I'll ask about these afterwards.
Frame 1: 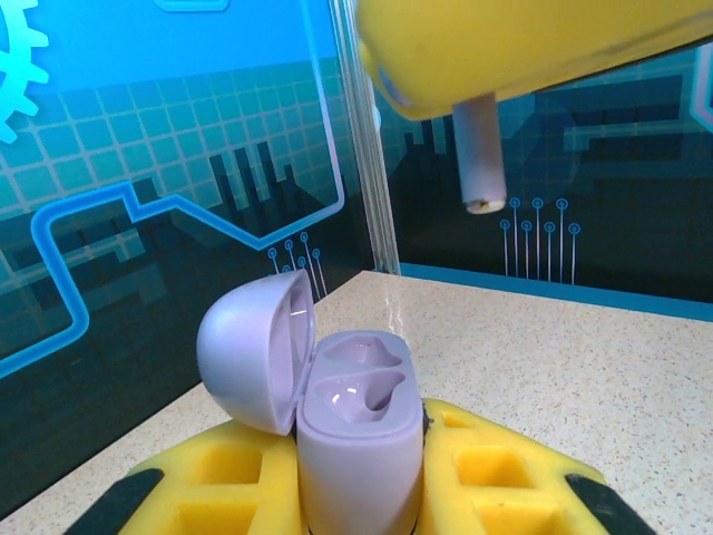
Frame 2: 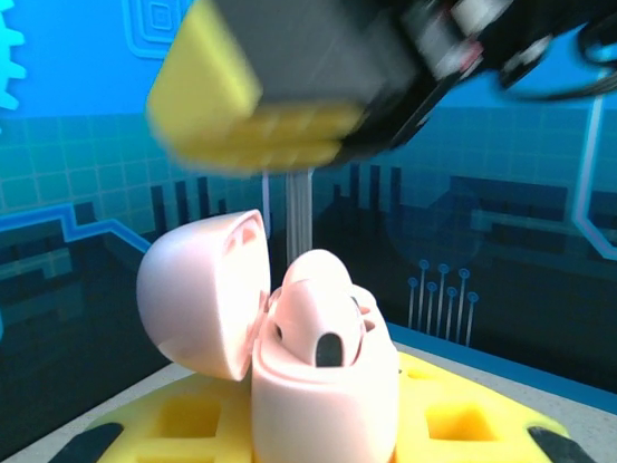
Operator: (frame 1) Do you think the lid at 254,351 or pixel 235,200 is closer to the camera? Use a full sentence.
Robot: Comparing the lid at 254,351 with pixel 235,200, the nearer to the camera is the lid at 254,351.
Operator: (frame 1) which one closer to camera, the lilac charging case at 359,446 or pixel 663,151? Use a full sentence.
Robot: Weighing the lilac charging case at 359,446 against pixel 663,151 for camera distance, the nearer is the lilac charging case at 359,446.
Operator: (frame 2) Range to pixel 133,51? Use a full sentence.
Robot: The depth of pixel 133,51 is 59 cm.
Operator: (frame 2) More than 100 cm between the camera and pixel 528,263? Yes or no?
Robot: No.
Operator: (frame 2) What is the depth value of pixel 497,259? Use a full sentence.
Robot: The scene depth at pixel 497,259 is 70 cm.
